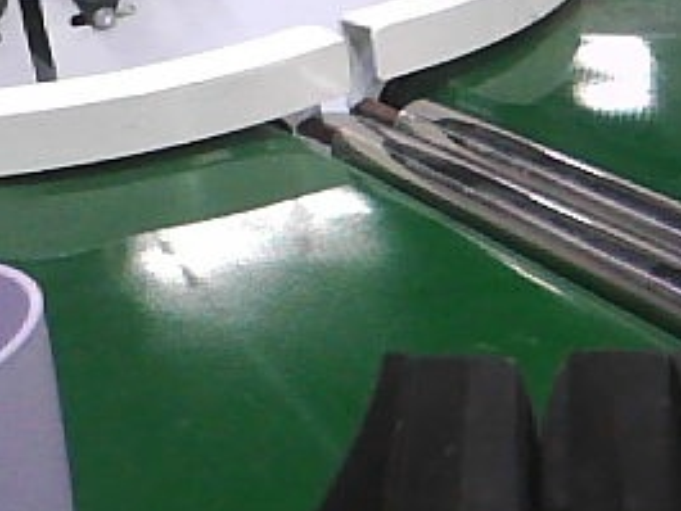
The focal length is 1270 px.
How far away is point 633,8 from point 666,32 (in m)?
0.056

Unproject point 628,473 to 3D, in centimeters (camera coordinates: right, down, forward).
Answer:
(2.1, 1.6, 9.5)

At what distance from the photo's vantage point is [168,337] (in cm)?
49.9

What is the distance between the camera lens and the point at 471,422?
0.346 feet

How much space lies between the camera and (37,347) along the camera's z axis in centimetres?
30.4

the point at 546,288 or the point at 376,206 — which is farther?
the point at 376,206

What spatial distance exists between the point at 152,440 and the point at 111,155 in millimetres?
236

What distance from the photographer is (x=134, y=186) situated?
0.631 m

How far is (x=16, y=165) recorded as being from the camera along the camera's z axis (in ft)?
2.099

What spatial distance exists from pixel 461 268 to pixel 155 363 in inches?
4.81

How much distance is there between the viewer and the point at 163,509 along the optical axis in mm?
408

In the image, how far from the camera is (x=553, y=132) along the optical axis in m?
0.631

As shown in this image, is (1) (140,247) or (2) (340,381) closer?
(2) (340,381)

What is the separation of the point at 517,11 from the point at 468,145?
5.89 inches

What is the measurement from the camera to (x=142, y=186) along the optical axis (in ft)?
2.068

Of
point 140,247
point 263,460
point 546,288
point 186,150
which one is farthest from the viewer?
point 186,150

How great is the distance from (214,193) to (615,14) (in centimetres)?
32.1

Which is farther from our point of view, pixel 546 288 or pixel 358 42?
pixel 358 42

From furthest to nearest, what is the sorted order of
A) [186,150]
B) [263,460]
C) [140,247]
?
[186,150] > [140,247] > [263,460]

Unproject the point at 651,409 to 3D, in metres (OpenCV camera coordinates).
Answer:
(0.025, 0.013, 0.104)

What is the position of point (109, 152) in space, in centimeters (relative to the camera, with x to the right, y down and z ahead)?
(-11.1, -5.1, 64.3)

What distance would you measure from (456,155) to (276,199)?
90mm

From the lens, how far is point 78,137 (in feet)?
2.094
